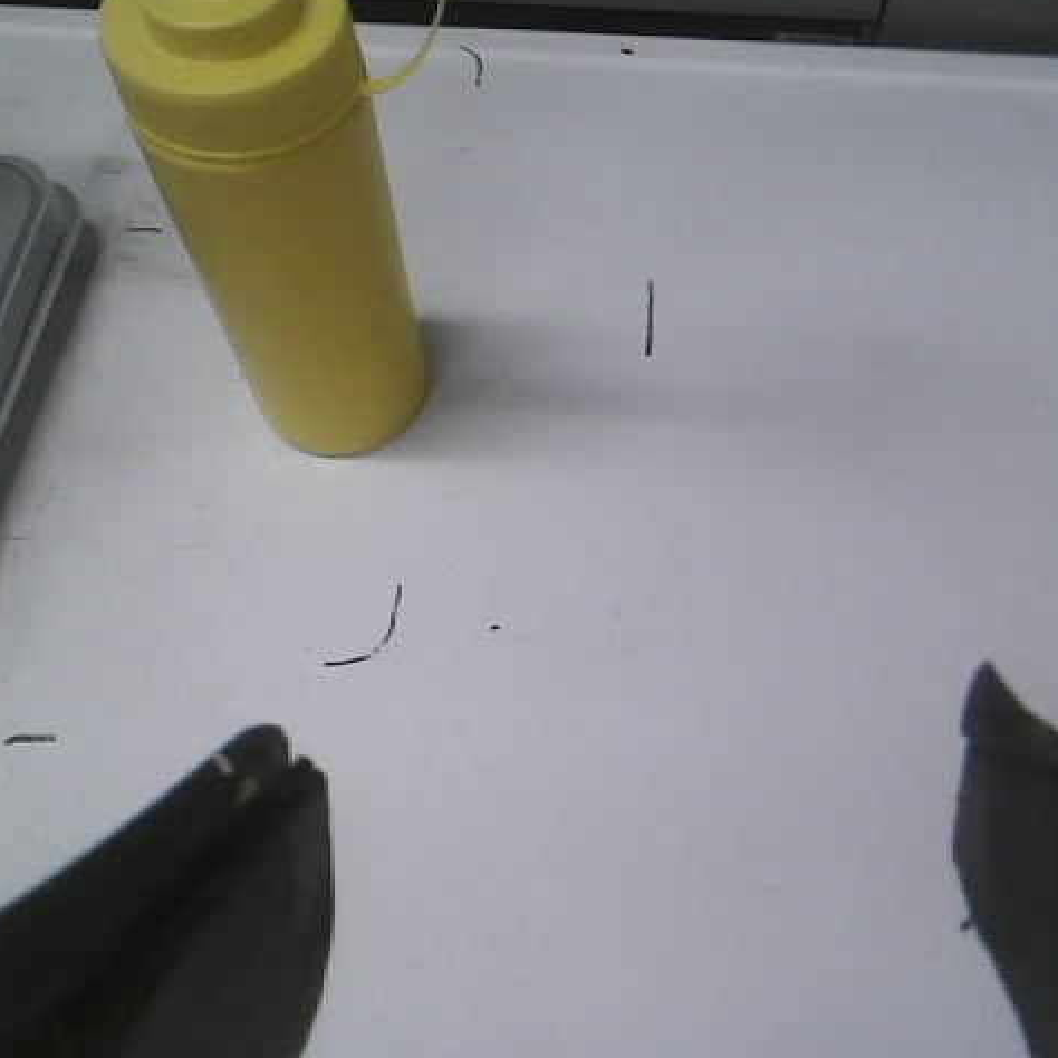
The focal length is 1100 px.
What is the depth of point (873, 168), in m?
0.486
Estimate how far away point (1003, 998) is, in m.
0.320
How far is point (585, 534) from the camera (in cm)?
39.2
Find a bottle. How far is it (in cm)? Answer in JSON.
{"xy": [242, 81], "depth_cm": 26.3}
